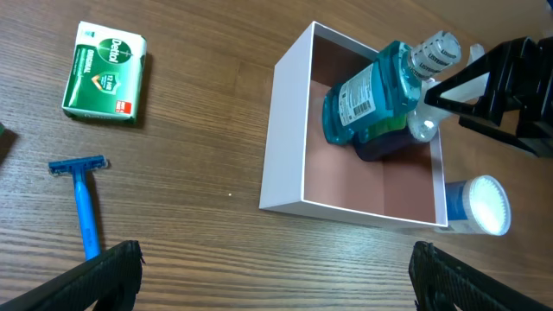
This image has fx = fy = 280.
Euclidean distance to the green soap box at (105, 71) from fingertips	0.24 m
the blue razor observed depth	0.23 m
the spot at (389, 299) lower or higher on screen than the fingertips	Lower
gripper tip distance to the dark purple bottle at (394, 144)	0.29 m
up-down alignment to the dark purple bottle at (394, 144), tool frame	Down by 0.07 m
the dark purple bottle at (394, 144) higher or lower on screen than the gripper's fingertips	Higher
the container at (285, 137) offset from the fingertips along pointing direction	0.19 m
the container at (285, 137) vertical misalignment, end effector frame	Down by 0.04 m
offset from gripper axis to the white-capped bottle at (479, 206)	Right by 0.27 m; down by 0.15 m
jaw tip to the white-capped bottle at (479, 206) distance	0.38 m
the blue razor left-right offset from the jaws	Left by 0.16 m
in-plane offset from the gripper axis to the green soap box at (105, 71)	Left by 0.15 m; up by 0.03 m
